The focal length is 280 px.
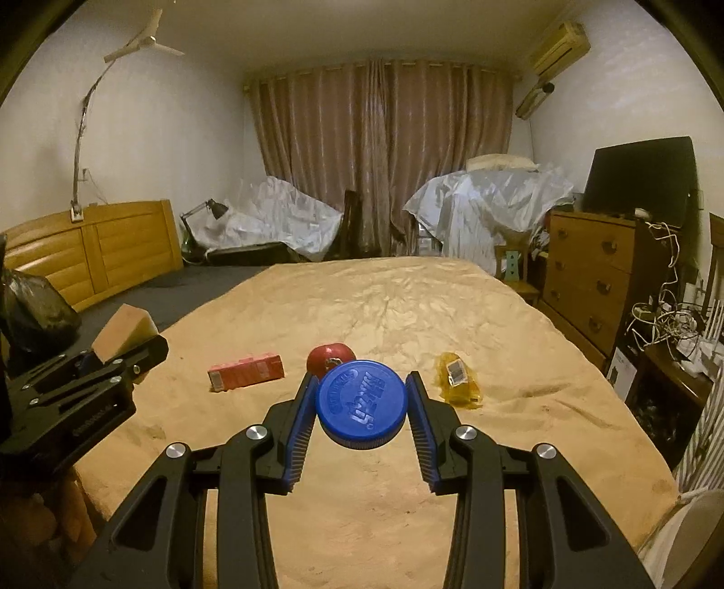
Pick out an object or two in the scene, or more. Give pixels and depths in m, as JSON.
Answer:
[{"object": "blue round plastic lid", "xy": [361, 403], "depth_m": 0.098}, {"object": "orange plush blanket", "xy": [407, 308], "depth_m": 0.746}, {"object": "red apple", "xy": [328, 356], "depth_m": 0.394}, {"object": "red carton", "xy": [247, 373], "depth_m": 0.413}, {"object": "yellow wrapper", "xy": [458, 379], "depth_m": 0.358}]

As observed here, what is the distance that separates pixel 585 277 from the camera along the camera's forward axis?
3.498ft

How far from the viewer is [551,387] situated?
1.134 feet

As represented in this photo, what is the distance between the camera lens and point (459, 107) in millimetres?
2103

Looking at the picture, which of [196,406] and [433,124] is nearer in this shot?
[196,406]

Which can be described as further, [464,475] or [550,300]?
[550,300]

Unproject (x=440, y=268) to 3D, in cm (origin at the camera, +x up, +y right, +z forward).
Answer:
(16.6, 33.7, 114.8)

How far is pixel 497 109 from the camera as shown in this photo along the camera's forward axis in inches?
81.36

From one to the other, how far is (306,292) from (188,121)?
2039 millimetres

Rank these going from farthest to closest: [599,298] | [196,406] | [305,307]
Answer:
[599,298], [305,307], [196,406]

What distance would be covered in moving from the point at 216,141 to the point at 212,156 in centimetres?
18.9

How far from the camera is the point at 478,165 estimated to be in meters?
2.06

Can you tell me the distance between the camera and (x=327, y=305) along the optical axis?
0.80m

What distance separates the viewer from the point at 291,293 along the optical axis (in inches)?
37.63

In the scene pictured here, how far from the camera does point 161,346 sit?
132 millimetres

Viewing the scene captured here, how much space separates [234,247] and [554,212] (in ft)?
7.06

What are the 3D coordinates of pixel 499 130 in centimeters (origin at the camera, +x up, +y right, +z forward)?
(180.5, 140.1, 214.7)

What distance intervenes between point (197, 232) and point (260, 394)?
1.95m
